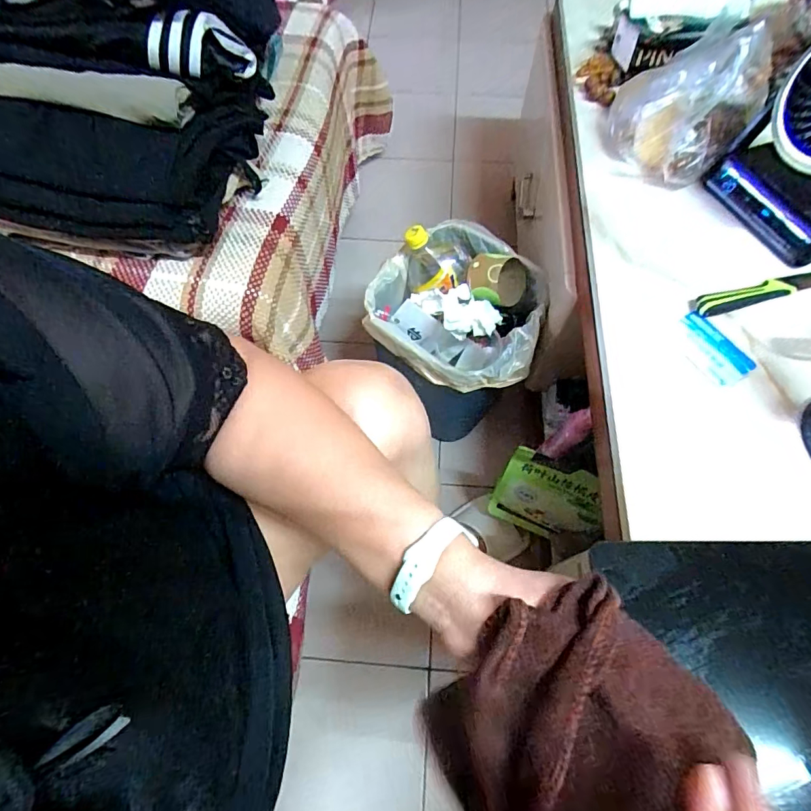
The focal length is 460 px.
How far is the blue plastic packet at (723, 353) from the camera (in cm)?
48.0
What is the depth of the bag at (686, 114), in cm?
53.8
